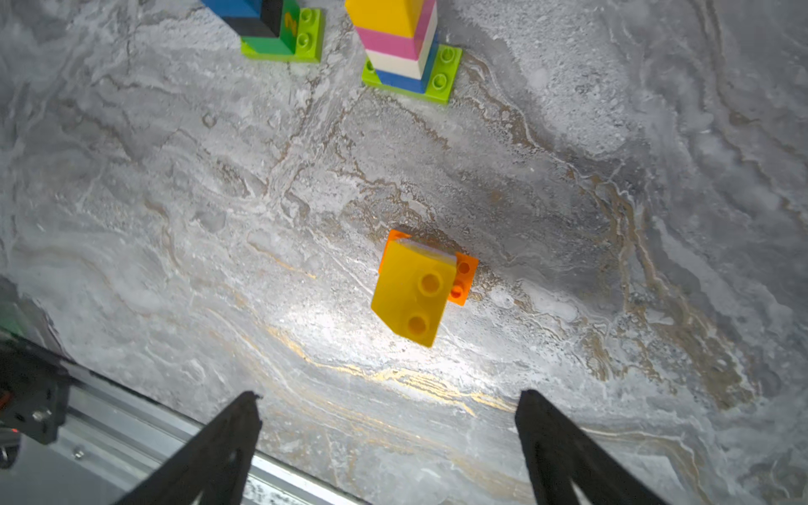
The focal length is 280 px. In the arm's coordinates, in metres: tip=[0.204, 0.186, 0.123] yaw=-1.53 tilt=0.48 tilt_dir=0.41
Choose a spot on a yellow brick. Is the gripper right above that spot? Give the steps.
Yellow brick: at (416, 276)
Where the gripper would land: (422, 319)
Gap right in the image ≈ 0.007 m (measured in the arm's xy plane; from this camera angle, the point appears left of the landing spot)
Gap up in the image ≈ 0.040 m
Image right, in the arm's axes = (cos(yaw), sin(yaw)) = (cos(-1.53), sin(-1.53)) = (0.041, -0.999)
Image up, in the arm's axes = (-sin(yaw), cos(yaw)) = (0.999, 0.041)
Move = gap right · image right + gap up · image up = 0.007 · (0.041, -0.999) + 0.040 · (0.999, 0.041) = (0.040, -0.005) m
Target = tip + move = (0.204, 0.186) + (0.040, -0.005) = (0.244, 0.181) m
Length of the move = √(0.040² + (-0.005)²) = 0.040 m
Lined up (within 0.02 m)? 0.040 ≥ 0.02, so no
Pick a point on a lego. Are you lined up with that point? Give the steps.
Lego: at (391, 16)
Where the gripper would land: (422, 319)
Gap right in the image ≈ -0.007 m
Gap up in the image ≈ 0.144 m
Image right, in the arm's axes = (cos(yaw), sin(yaw)) = (cos(-1.53), sin(-1.53)) = (0.041, -0.999)
Image up, in the arm's axes = (-sin(yaw), cos(yaw)) = (0.999, 0.041)
Move = gap right · image right + gap up · image up = -0.007 · (0.041, -0.999) + 0.144 · (0.999, 0.041) = (0.144, 0.013) m
Target = tip + move = (0.204, 0.186) + (0.144, 0.013) = (0.348, 0.199) m
Length of the move = √(0.144² + 0.013²) = 0.145 m
Lined up (within 0.02 m)? 0.145 ≥ 0.02, so no
